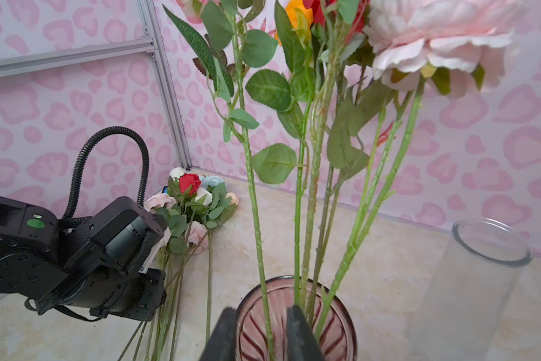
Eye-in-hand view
Sweeping left in the camera image, does the gripper travel toward or away from the vase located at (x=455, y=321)? Answer: away from
Want the pale pink flower located at (x=443, y=18) closer to the image centre? Push it from which side, right or left? Answer: right
To approach the pale pink flower located at (x=443, y=18) from its side facing toward the gripper, should you come in from the left or right, in the camera's view? Answer: left
If you scatter-plot the objects' pixel coordinates on matplotlib's default y-up axes without inverting them, which of the pale pink flower located at (x=443, y=18) or the vase is plotted lower? Answer: the pale pink flower
